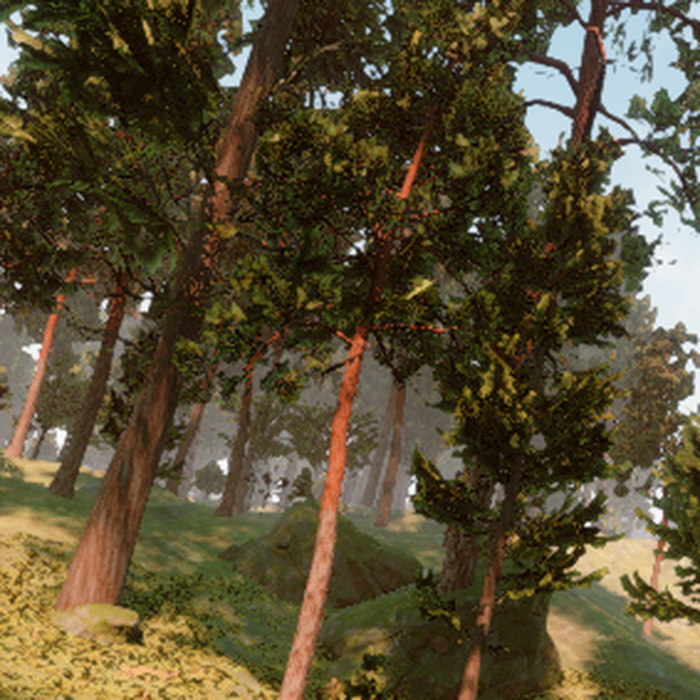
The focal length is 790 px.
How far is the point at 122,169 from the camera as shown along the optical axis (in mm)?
34689

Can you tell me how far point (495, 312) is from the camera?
2741 centimetres

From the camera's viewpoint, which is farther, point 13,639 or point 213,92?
point 213,92

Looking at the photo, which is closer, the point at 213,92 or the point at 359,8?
the point at 213,92

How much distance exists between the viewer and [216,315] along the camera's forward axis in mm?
25779

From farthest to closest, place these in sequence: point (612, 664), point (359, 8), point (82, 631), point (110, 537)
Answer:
point (359, 8) → point (612, 664) → point (110, 537) → point (82, 631)

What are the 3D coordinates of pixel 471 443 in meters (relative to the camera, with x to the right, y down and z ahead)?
(4.26, 3.36, 26.83)

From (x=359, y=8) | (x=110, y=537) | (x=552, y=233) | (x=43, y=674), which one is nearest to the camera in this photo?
(x=43, y=674)

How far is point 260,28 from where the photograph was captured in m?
36.5

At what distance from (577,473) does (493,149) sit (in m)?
11.6

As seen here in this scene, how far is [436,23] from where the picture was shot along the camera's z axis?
1236 inches

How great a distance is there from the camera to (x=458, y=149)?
29.2m

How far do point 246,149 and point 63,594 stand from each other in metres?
18.6

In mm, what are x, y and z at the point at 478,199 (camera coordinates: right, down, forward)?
(4690, -5069, 28673)

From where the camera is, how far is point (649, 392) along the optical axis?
56.8 metres

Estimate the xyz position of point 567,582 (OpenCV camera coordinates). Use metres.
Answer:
(7.66, 8.21, 26.12)

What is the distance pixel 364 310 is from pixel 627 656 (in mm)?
24178

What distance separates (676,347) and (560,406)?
1417 inches

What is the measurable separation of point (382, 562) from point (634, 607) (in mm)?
13738

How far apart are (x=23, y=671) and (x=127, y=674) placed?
9.90 feet

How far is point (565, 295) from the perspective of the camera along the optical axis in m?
30.3

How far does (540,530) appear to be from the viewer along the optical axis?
26266 mm

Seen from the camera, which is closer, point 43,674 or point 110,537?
point 43,674
